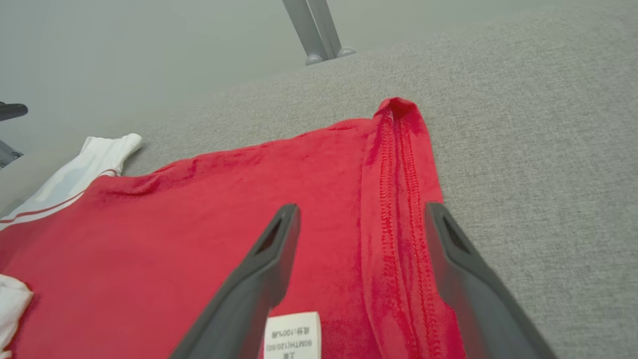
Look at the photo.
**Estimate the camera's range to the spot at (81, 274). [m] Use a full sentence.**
Seen from the camera, the spot at (81, 274) lies at a depth of 0.235m.

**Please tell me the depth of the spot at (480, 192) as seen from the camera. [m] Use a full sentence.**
Along the camera's viewing axis, the spot at (480, 192) is 0.159m out.

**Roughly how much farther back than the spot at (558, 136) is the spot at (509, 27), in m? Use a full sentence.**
The additional distance from the camera to the spot at (509, 27), beyond the spot at (558, 136), is 0.097m.

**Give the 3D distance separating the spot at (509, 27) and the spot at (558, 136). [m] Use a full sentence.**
Measured in 3D, the distance from the spot at (509, 27) to the spot at (558, 136) is 0.150m.

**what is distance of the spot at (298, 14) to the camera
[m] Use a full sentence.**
The spot at (298, 14) appears at a camera distance of 0.589m.

